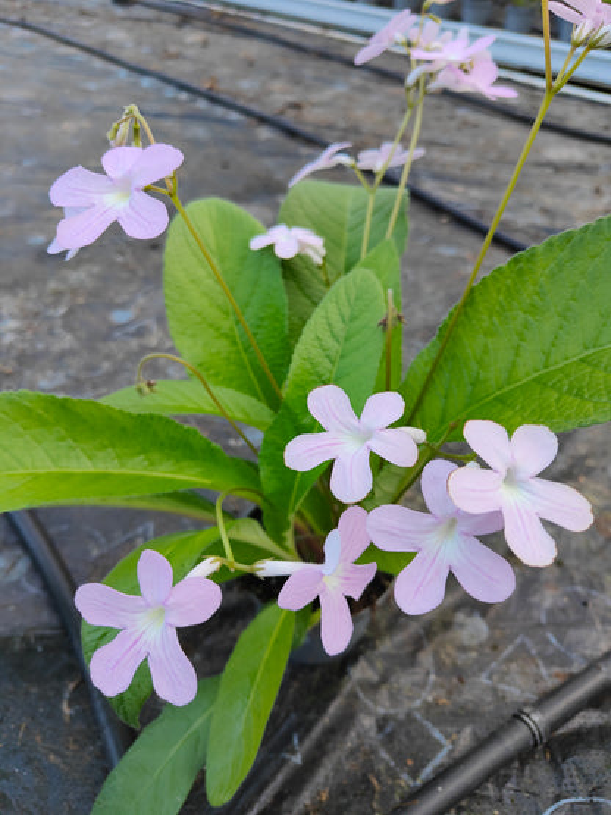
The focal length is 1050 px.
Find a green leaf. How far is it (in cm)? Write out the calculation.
Position in the image: (313, 366)
Edge pixels: (266, 527), (369, 272)
Apparent span = √((369 − 266)² + (527 − 272)²) = 275 px
Actual span ≈ 10.8 cm
Depth = focal length × actual span / apparent span = 1050 × 10.8 / 275 = 41.2 cm
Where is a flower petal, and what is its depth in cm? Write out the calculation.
Position in the image: (171, 668)
Edge pixels: (162, 627), (181, 704)
Apparent span = √((181 − 162)² + (704 − 627)²) = 79 px
Actual span ≈ 2.3 cm
Depth = focal length × actual span / apparent span = 1050 × 2.3 / 79 = 30.6 cm
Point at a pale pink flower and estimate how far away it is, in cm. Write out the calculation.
Position in the image: (441, 547)
Edge pixels: (395, 504), (492, 601)
Apparent span = √((492 − 395)² + (601 − 504)²) = 137 px
Actual span ≈ 3.9 cm
Depth = focal length × actual span / apparent span = 1050 × 3.9 / 137 = 29.9 cm
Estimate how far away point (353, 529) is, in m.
0.311
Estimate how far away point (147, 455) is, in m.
0.404
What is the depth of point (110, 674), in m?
0.309
